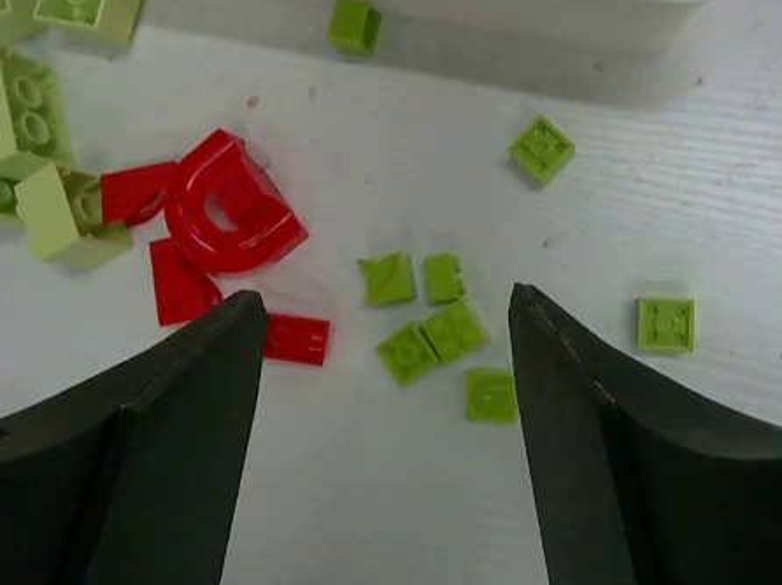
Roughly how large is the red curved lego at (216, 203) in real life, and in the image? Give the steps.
Real span ≈ 4.8 cm
Edge pixels: (183, 160), (263, 264)
Apparent span = √((263 − 183)² + (264 − 160)²) = 131 px
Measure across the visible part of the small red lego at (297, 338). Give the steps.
Real span ≈ 1.5 cm
Edge pixels: (294, 360), (300, 317)
Apparent span = √((300 − 294)² + (360 − 317)²) = 43 px
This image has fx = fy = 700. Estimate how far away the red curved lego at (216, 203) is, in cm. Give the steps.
Depth = focal length × real span ÷ apparent span = 700 × 4.8 ÷ 131 = 25.6 cm
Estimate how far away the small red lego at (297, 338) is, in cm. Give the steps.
Depth = focal length × real span ÷ apparent span = 700 × 1.5 ÷ 43 = 24.4 cm
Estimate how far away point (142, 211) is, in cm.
26.5
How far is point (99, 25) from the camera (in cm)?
26.4
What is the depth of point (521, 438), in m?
0.227
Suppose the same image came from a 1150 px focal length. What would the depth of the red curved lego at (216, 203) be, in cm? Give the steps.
Depth = focal length × real span ÷ apparent span = 1150 × 4.8 ÷ 131 = 42.1 cm
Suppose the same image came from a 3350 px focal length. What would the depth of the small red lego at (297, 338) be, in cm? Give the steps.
Depth = focal length × real span ÷ apparent span = 3350 × 1.5 ÷ 43 = 116.9 cm
